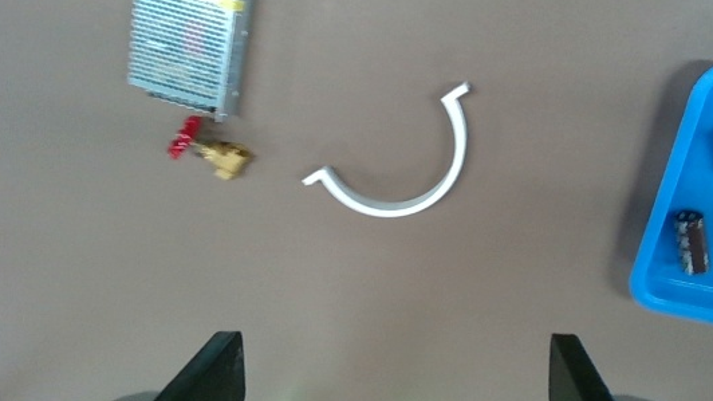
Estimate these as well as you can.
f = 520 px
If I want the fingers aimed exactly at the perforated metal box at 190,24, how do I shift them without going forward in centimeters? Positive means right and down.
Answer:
-22.1, -16.8
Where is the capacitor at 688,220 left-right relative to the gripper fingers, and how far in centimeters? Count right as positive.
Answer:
+26.8
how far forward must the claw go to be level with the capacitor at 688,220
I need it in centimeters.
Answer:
35.2
